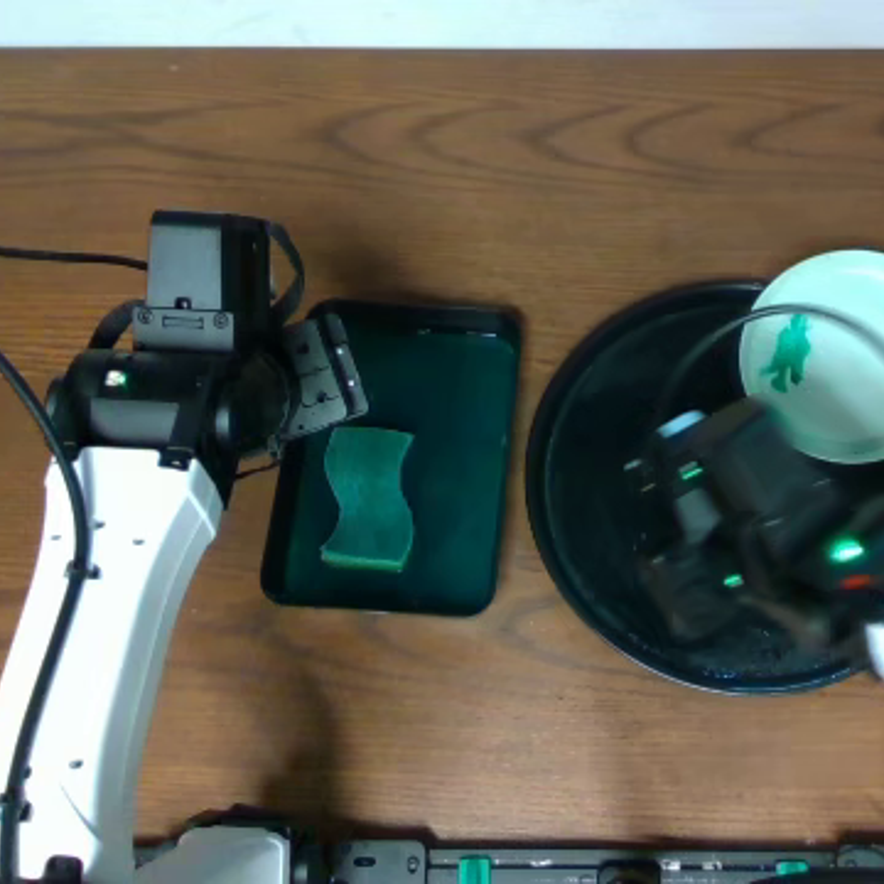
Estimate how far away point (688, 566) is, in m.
0.723
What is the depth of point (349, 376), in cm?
70.3
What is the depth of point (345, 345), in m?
0.707
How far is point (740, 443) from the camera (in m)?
0.605
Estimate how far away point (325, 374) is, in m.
0.683
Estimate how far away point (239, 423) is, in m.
0.529
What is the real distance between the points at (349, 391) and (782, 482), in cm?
27.5
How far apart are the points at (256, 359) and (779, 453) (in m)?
0.295
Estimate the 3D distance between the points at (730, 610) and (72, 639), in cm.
42.2
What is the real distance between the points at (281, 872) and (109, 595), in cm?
29.4
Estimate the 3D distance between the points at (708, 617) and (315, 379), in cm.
29.1
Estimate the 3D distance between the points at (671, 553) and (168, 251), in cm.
35.5
